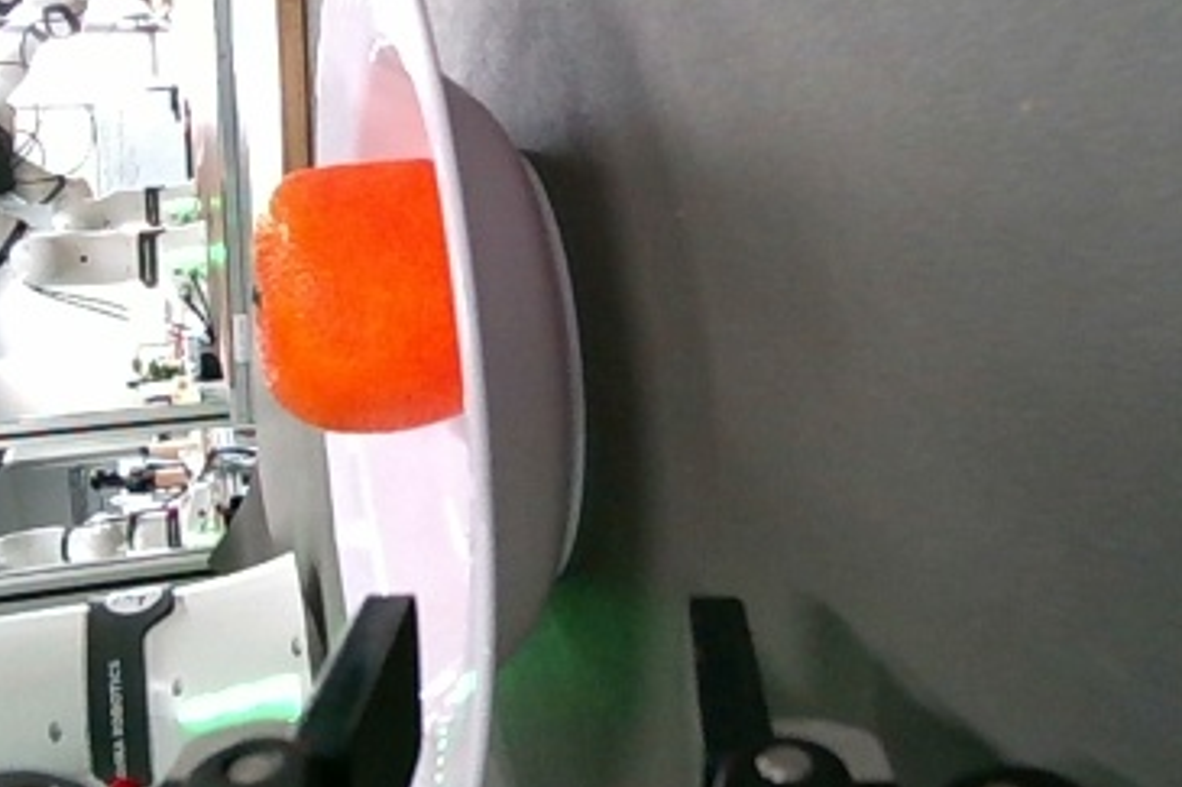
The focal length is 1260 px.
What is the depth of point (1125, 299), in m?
0.111
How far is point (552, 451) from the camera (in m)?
0.223
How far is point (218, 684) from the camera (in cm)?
79.7
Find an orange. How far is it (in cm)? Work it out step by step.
Location: (351, 254)
Opposite edges: (340, 165), (366, 429)
Span in the image = sqrt((366 - 340)**2 + (429 - 165)**2) = 265 px
Actual span ~ 5.5 cm
Distance from the camera = focal length * actual span / span in the image = 1260 * 5.5 / 265 = 26.2 cm
